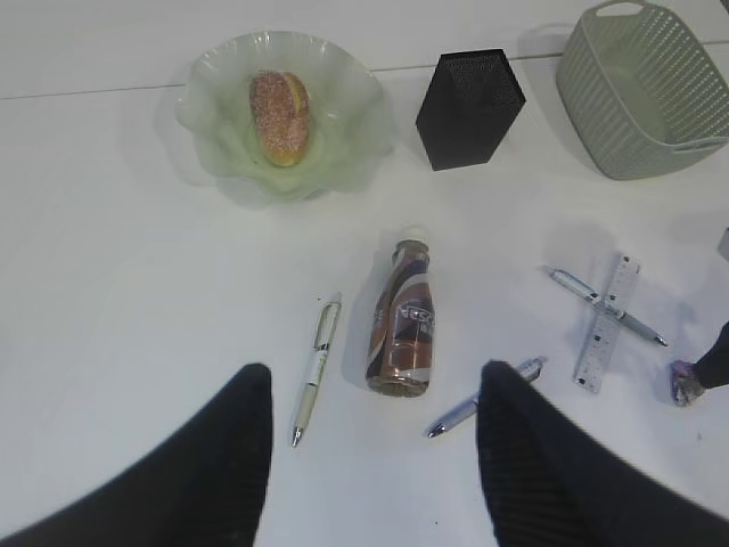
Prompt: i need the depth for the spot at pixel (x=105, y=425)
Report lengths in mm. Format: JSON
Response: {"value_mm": 473}

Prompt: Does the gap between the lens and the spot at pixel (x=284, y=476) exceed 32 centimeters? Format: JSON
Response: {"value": true}

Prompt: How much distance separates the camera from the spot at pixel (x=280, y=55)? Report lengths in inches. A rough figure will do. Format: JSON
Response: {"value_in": 25}

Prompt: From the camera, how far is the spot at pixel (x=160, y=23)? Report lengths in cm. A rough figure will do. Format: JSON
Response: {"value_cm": 67}

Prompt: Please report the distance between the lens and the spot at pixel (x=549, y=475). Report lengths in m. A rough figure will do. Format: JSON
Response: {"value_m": 0.08}

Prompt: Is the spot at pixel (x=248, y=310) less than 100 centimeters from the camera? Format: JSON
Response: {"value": true}

